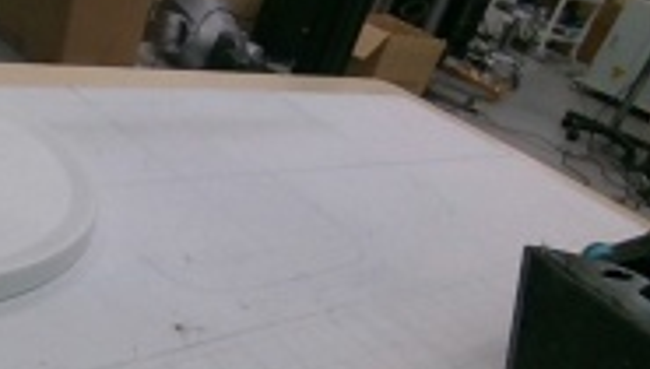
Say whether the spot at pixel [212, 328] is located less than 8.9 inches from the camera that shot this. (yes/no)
No.

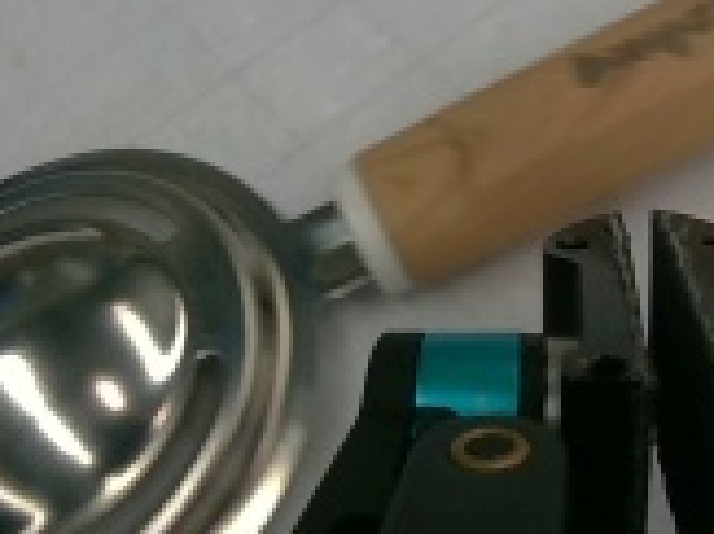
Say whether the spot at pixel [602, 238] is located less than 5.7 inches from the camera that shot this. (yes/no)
Yes.

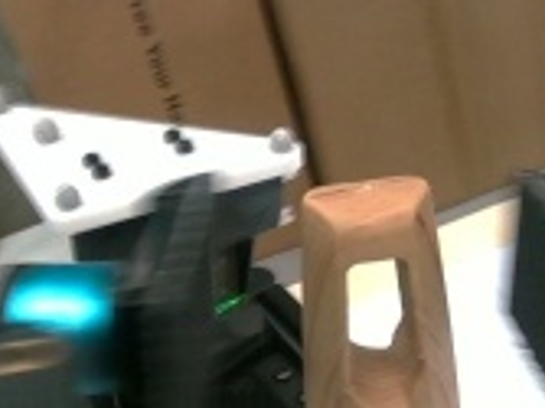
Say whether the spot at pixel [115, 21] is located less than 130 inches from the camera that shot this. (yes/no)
Yes.

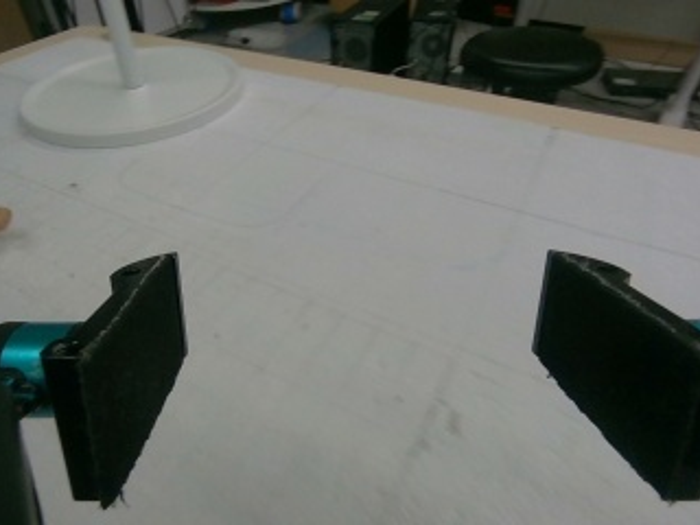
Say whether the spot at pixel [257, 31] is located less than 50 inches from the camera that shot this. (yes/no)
No.

